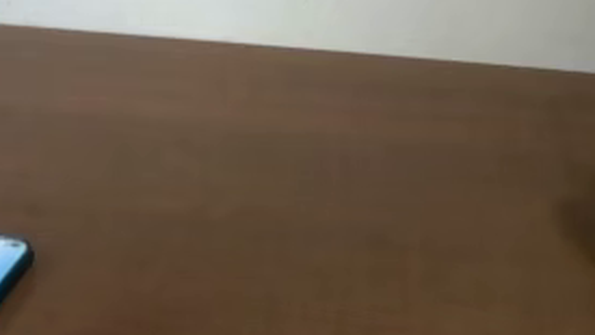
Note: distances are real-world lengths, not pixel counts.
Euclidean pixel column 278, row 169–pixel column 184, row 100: 12.3 cm
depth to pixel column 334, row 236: 39.9 cm
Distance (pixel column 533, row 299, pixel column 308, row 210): 14.0 cm
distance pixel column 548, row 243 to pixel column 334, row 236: 12.3 cm
